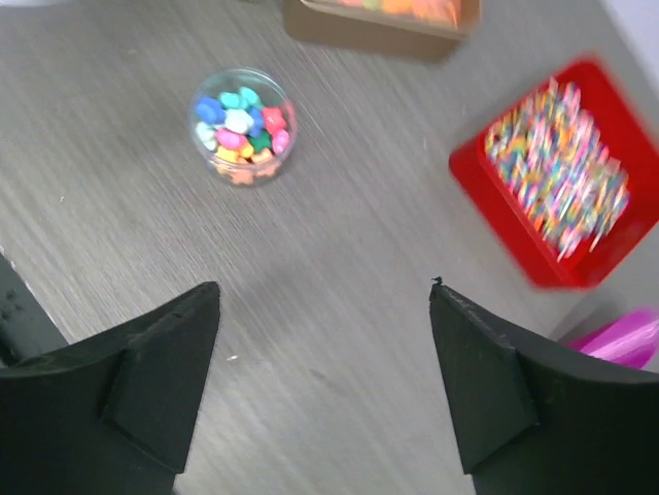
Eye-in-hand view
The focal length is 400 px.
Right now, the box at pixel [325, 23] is 31.1cm from the gripper tips.
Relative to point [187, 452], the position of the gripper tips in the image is higher.
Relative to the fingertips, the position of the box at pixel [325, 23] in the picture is higher.
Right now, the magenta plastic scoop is 39.1cm from the gripper tips.
